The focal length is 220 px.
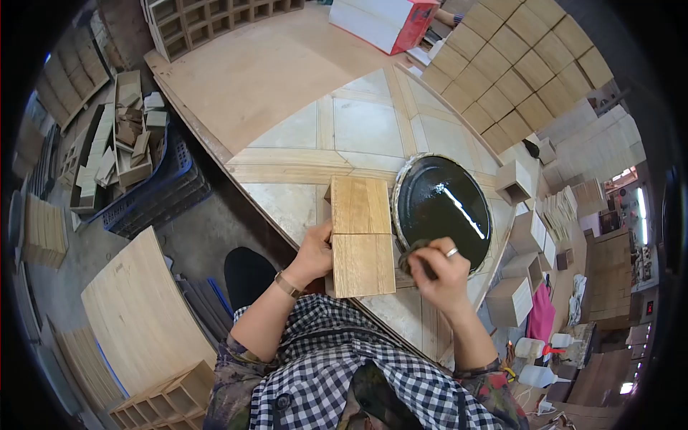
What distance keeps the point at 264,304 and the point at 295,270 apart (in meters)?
0.07

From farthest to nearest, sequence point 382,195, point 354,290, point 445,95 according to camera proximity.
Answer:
point 445,95 > point 382,195 > point 354,290

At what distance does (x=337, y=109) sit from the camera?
1.531 ft

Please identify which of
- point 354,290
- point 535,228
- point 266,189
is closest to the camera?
point 354,290

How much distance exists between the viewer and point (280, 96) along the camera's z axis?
1.467ft

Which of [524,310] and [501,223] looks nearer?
[524,310]

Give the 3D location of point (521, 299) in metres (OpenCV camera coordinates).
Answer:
(0.413, 0.185, 0.362)

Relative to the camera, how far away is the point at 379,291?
29.6 cm

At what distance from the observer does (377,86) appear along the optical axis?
522 millimetres

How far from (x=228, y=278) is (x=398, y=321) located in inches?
17.65

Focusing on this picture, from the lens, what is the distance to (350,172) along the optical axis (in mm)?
432

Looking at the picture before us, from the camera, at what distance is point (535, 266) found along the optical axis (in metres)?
0.40

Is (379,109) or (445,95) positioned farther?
(445,95)

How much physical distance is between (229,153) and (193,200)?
78.8 centimetres

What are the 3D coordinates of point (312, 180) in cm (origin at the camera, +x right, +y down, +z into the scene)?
(-5.8, -7.4, 40.5)

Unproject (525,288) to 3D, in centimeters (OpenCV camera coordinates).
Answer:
(43.2, 16.2, 37.4)

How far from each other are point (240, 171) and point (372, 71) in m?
0.47

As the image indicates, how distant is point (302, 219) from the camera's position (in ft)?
1.26

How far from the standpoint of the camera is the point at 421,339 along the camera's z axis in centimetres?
37.8

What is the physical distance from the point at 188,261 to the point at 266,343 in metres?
0.91

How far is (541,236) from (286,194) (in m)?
0.67

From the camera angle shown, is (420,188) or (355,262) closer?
(355,262)

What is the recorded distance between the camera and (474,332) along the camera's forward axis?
26.6cm
